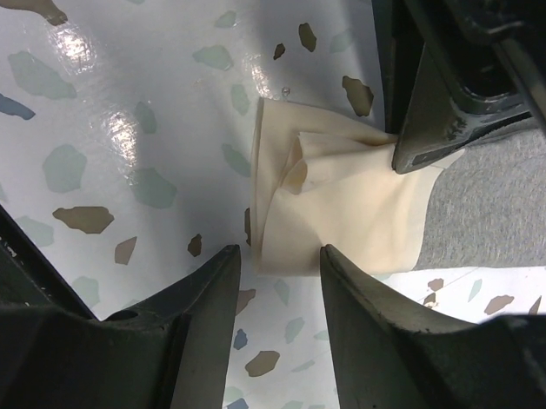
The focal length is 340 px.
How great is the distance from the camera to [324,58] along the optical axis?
13.5cm

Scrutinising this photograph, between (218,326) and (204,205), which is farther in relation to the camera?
(204,205)

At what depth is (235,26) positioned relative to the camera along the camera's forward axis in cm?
12.5

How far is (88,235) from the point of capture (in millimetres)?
136

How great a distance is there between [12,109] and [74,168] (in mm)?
26

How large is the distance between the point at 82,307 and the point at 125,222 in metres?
0.043

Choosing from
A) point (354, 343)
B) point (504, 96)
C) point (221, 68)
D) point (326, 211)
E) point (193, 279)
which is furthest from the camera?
point (326, 211)

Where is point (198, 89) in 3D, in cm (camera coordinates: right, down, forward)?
(-2.8, -4.3, 12.8)

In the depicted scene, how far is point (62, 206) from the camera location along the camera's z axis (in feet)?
0.428

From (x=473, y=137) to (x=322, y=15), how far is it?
0.071m

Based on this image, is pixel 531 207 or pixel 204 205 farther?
pixel 531 207

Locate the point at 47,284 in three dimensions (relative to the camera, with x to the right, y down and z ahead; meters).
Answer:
(-0.091, 0.032, 0.138)

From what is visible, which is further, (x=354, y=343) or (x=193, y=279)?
(x=193, y=279)

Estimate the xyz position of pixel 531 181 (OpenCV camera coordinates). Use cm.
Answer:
(12.8, -1.2, 16.4)

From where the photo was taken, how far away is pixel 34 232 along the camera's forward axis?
13.1 cm

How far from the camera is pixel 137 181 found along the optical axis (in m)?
0.134

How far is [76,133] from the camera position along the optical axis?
12.4cm

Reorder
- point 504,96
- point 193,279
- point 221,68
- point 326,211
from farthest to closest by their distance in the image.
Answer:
point 326,211 > point 221,68 > point 193,279 > point 504,96

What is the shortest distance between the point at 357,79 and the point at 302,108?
27 millimetres

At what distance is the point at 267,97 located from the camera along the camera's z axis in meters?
0.135

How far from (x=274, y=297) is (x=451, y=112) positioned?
4.70 inches

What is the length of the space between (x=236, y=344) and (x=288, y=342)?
0.027m

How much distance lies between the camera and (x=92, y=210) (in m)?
0.133
